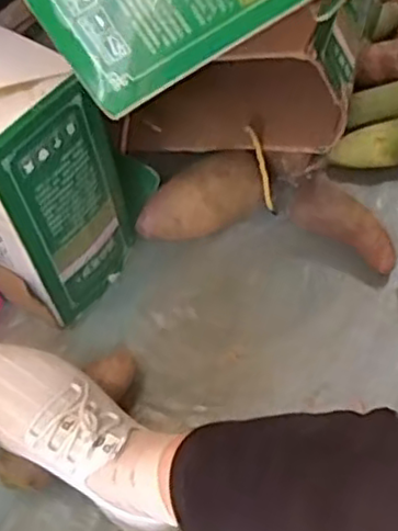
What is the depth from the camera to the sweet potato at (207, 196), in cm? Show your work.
Edges: (137, 231), (258, 170)
Real span across the view ≈ 15.8 cm
Span in pixels = sqrt((258 - 137)^2 + (231 - 170)^2) = 136 px
Focal length ≈ 720 px
Depth = focal length * real span / span in pixels = 720 * 15.8 / 136 = 83.6 cm
